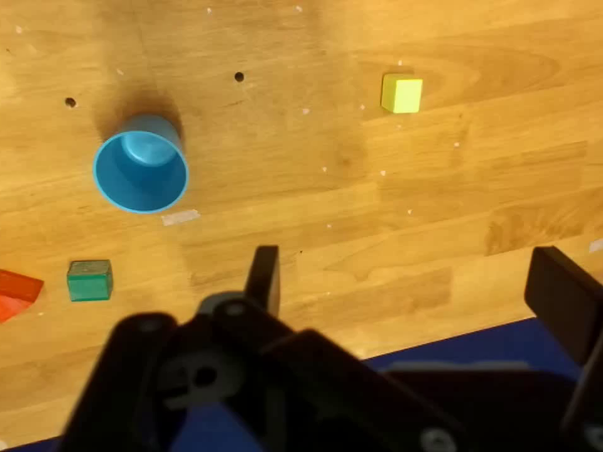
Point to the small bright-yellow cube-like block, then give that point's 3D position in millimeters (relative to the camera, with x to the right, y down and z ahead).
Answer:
(409, 95), at (115, -139, 488)

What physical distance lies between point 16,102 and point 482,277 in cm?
60.4

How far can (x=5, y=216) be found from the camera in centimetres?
49.7

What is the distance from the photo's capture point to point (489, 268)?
65.6cm

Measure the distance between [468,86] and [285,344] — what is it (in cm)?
49.1

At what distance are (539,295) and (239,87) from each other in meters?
0.384

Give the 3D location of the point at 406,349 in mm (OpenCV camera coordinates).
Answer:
(164, 194, 711)

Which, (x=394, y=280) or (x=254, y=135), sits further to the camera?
(x=394, y=280)

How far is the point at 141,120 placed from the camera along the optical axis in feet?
1.478

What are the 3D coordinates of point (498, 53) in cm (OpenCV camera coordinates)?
(21.6, -19.0, 49.6)

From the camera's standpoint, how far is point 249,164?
507 millimetres

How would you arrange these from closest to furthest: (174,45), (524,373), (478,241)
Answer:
(524,373), (174,45), (478,241)

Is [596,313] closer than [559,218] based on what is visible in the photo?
Yes

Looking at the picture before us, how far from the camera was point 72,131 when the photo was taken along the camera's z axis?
461 millimetres

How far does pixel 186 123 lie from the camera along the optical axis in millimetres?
481

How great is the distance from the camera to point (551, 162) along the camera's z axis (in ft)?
1.918

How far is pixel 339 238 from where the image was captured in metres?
0.580

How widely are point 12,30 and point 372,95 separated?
340 millimetres
